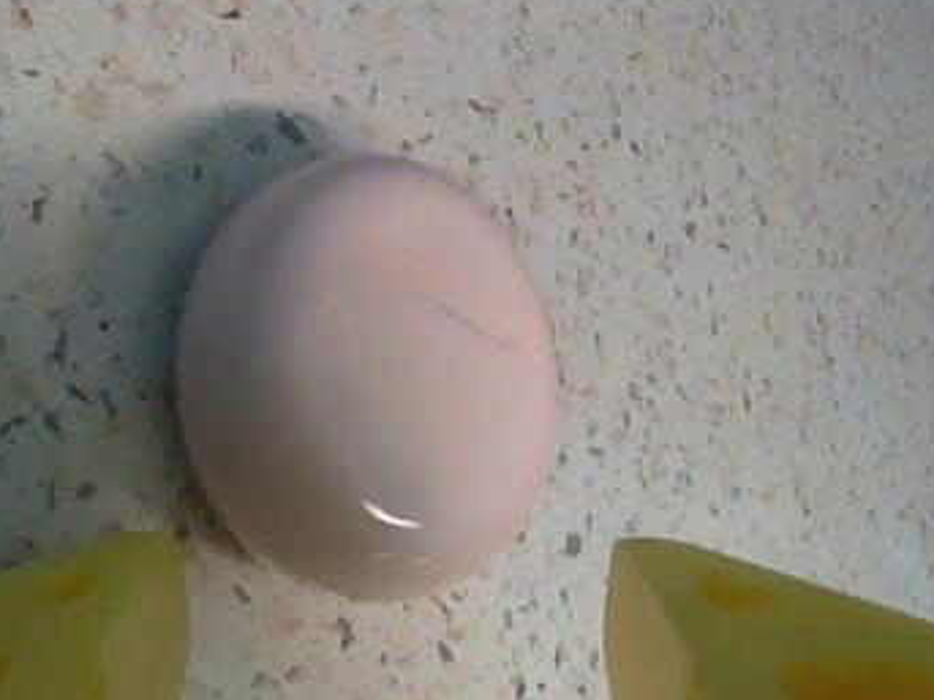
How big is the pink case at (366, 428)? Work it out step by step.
Physical size ≈ 4.8 cm
Edge pixels: (366, 153), (366, 600)
Size in the image = 600 - 153 = 447 px
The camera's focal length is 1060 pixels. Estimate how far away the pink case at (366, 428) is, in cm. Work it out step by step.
Distance = focal length * physical size / size in the image = 1060 * 4.8 / 447 = 11.4 cm
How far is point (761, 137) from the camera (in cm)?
23.4
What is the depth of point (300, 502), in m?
0.10
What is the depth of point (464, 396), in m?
0.12
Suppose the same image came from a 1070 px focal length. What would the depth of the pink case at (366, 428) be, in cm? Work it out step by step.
Distance = focal length * physical size / size in the image = 1070 * 4.8 / 447 = 11.5 cm
